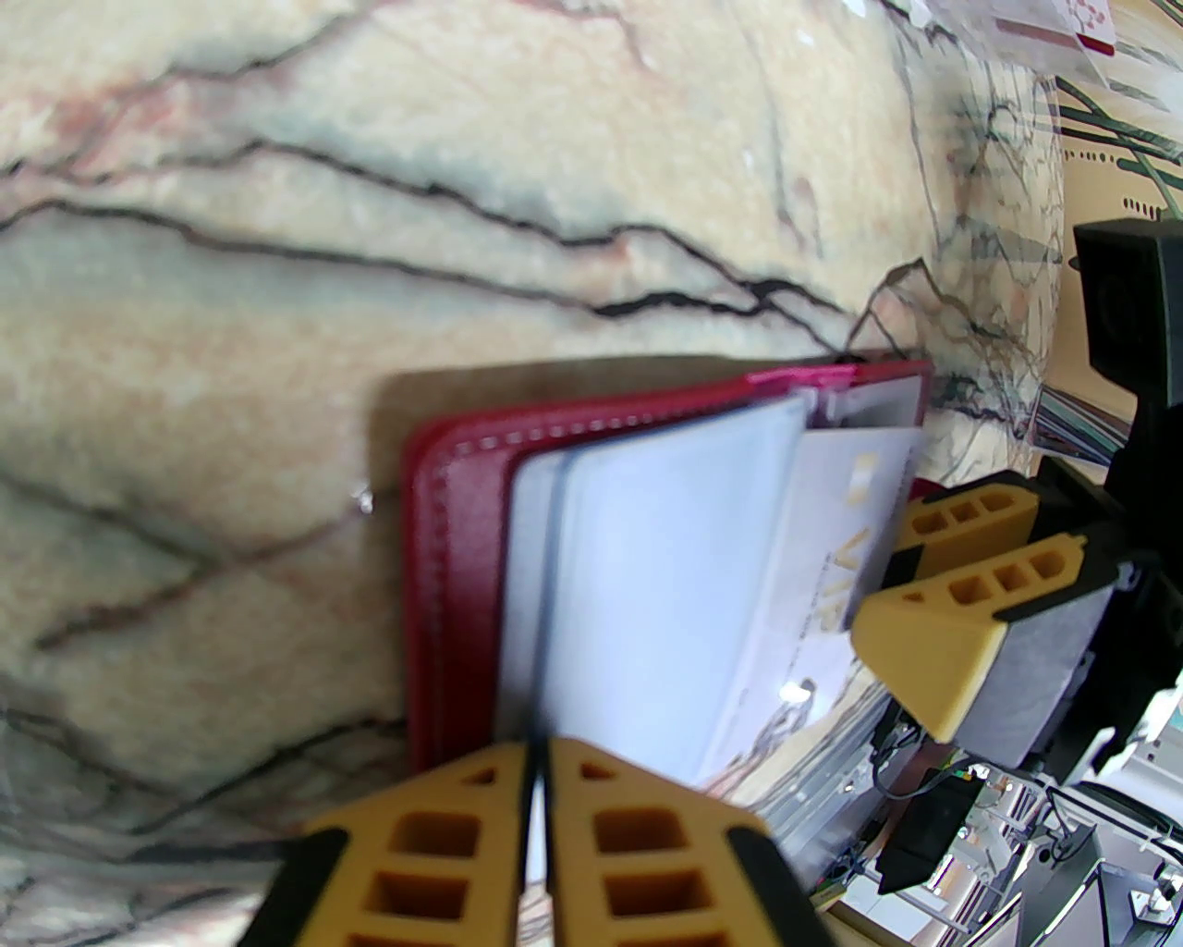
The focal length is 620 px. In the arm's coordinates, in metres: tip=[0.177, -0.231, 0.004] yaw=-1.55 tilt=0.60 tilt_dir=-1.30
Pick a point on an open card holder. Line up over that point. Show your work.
Open card holder: pixel (454, 556)
Going straight down, the gripper lands at: (501, 737)
Gap right in the image ≈ -0.010 m
Gap up in the image ≈ 0.039 m
Image right, in the arm's axes = (cos(yaw), sin(yaw)) = (cos(-1.55), sin(-1.55)) = (0.021, -1.000)
Image up, in the arm's axes = (-sin(yaw), cos(yaw)) = (1.000, 0.021)
Move = gap right · image right + gap up · image up = -0.010 · (0.021, -1.000) + 0.039 · (1.000, 0.021) = (0.039, 0.011) m
Goal = tip + move = (0.177, -0.231) + (0.039, 0.011) = (0.216, -0.220) m
Length of the move = √(0.039² + 0.011²) = 0.041 m
Lined up to begin with (within 0.02 m)? 0.041 ≥ 0.02, so no
